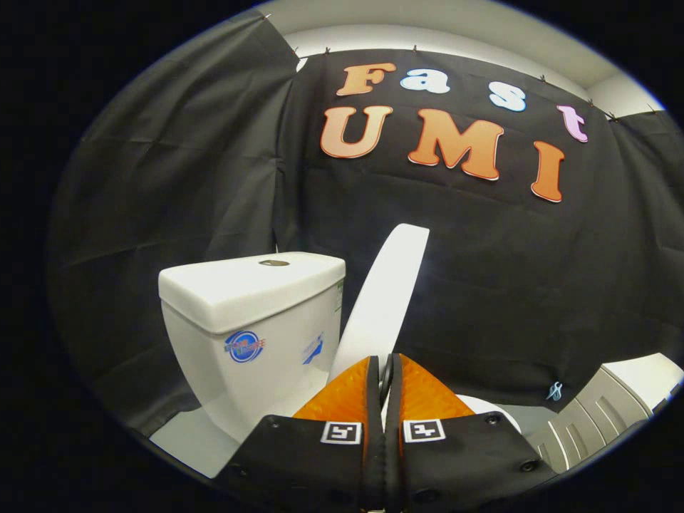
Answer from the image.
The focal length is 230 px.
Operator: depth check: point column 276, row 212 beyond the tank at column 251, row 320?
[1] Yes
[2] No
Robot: 1
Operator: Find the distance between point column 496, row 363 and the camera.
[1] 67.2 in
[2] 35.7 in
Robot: 2
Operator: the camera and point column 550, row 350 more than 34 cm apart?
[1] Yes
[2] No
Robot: 1
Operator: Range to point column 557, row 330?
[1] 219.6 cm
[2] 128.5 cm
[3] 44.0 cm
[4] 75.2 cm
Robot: 4
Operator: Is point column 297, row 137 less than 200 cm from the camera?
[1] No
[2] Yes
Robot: 2
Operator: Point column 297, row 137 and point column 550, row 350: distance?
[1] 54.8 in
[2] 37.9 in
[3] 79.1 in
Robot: 3
